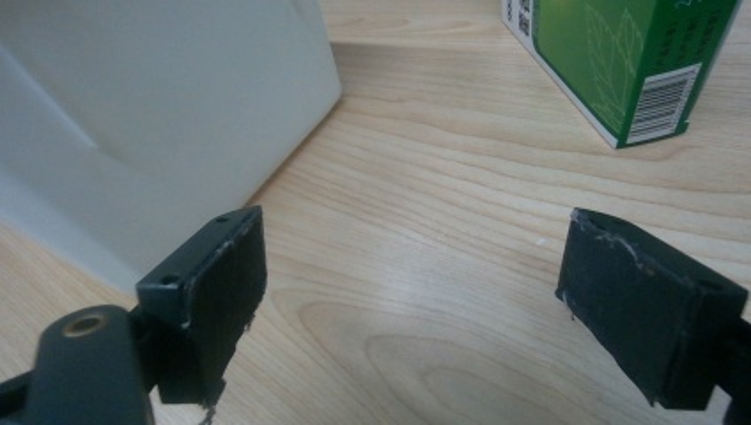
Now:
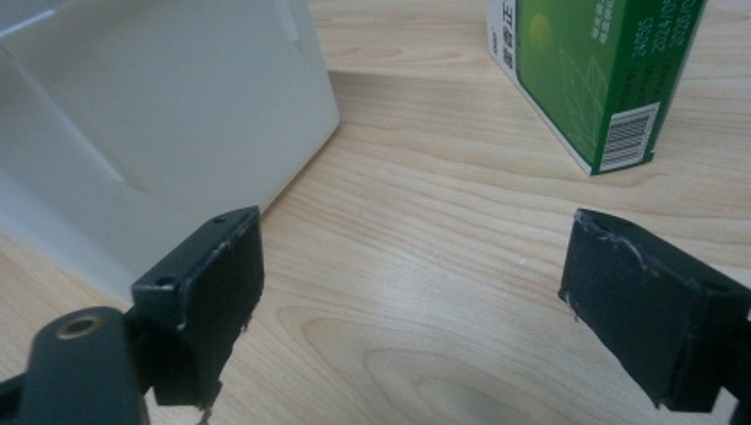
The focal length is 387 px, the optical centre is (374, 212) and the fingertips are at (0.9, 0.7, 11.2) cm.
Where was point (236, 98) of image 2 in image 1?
[227, 62]
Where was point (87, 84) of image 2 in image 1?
[54, 37]
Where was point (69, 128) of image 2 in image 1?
[34, 89]
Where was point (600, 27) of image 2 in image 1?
out of view
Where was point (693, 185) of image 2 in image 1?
[733, 158]
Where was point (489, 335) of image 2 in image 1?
[504, 321]
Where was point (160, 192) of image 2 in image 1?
[143, 163]
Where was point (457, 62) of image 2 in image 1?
[468, 32]
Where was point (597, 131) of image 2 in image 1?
[627, 97]
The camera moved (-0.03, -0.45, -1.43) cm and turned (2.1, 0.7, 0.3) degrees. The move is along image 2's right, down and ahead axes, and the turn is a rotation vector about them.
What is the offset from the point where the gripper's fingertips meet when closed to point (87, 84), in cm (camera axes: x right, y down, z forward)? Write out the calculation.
Same point in image 1: (54, 37)
Lens distortion: small
Corrected for the turn = (54, 37) rotated by (-2.1, -0.7, -0.3) degrees = (50, 54)
Parallax in x = 50 - 87 = -37 px
Pixels from centre = 50 - 374 = -324 px
Depth = (focal length * move right - pixels from centre * move ahead) / parallax = (387 * (-0.03) - (-324) * (-1.43)) / (-37) = (-11.61 - 463.32) / (-37) = -474.93 / (-37) = 12.8 cm
Right of the camera = (x - centre x) * depth / focal length = (87 - 374) * 12.8 / 387 = -9.5 cm
Down from the camera = (y - centre y) * depth / focal length = (84 - 212) * 12.8 / 387 = -4.2 cm
Offset = (right, down, depth) - fingertips = (-9.5, -4.2, 12.8) - (0.9, 0.7, 11.2) = (-10.4, -4.9, 1.6) cm
Between the fingers? no
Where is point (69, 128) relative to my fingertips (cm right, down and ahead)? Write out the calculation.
Same point in image 1: (34, 89)
Lens distortion: small
Corrected for the turn = (34, 89) rotated by (-2.1, -0.7, -0.3) degrees = (29, 105)
Parallax in x = 29 - 69 = -40 px
Pixels from centre = 29 - 374 = -345 px
Depth = (focal length * move right - pixels from centre * move ahead) / parallax = (387 * (-0.03) - (-345) * (-1.43)) / (-40) = (-11.61 - 493.35) / (-40) = -504.96 / (-40) = 12.6 cm
Right of the camera: about -10.1 cm
Down from the camera: about -2.8 cm
Offset = (right, down, depth) - fingertips = (-10.1, -2.8, 12.6) - (0.9, 0.7, 11.2) = (-11.0, -3.5, 1.4) cm
Between the fingers? no
